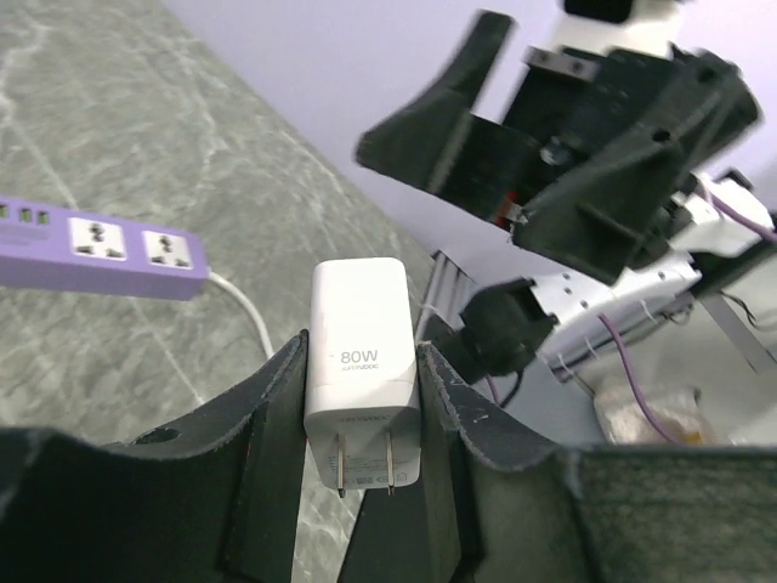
<question>Reading across the image the way English is read, which one comes later, the purple power strip seen at column 63, row 249 or the plug seen at column 362, row 407?
Options: the plug | the purple power strip</question>
<answer>the plug</answer>
<question>To drag the purple power strip seen at column 63, row 249 away from the plug seen at column 362, row 407, should I pull it leftward in the picture?
Options: yes | no</question>
<answer>yes</answer>
<question>Suppose both were swapped for identical balls at the same spots. Which ball would appear larger, the purple power strip seen at column 63, row 249 or the plug seen at column 362, row 407?
Options: the purple power strip | the plug</question>
<answer>the plug</answer>
<question>In a depth image where larger numbers mean farther from the camera, which would have the larger value, the purple power strip seen at column 63, row 249 or the plug seen at column 362, row 407?
Options: the plug | the purple power strip</question>
<answer>the purple power strip</answer>
<question>When handing tools across in bottom-to-top image order, which of the plug seen at column 362, row 407 or the purple power strip seen at column 63, row 249 passes over last?
Options: the purple power strip | the plug</question>
<answer>the purple power strip</answer>
